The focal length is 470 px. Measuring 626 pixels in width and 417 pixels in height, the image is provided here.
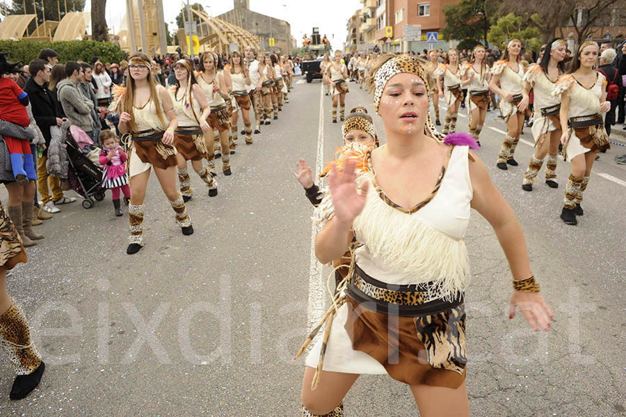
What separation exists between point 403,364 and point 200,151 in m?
5.93

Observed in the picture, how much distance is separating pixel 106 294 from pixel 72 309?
35 cm

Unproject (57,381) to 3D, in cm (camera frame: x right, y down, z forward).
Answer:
(-182, 123, 336)

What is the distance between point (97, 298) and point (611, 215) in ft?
20.4

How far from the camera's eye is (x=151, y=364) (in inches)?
137

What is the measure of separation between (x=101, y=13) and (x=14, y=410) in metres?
25.5

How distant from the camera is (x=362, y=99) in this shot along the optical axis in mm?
22547

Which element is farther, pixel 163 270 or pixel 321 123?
pixel 321 123

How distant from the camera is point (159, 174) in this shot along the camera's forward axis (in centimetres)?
585

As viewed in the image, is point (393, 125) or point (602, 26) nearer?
point (393, 125)

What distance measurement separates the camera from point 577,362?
3.26m

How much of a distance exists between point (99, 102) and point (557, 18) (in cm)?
2396

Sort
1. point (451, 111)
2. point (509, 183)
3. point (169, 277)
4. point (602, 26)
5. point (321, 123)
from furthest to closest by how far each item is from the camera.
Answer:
point (602, 26), point (321, 123), point (451, 111), point (509, 183), point (169, 277)

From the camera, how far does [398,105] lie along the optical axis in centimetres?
197

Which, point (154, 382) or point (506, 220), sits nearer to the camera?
point (506, 220)

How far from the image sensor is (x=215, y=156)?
36.8 ft

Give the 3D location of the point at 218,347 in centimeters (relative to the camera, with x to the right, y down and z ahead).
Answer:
(-73, 107, 363)

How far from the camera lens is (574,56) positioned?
19.0ft

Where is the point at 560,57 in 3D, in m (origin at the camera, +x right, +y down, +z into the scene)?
(3.43, -2.10, 6.55)

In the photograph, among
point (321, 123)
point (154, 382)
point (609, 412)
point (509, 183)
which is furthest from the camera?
point (321, 123)

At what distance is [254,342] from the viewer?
367 cm

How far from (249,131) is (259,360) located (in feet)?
32.5

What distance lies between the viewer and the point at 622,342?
11.3 feet
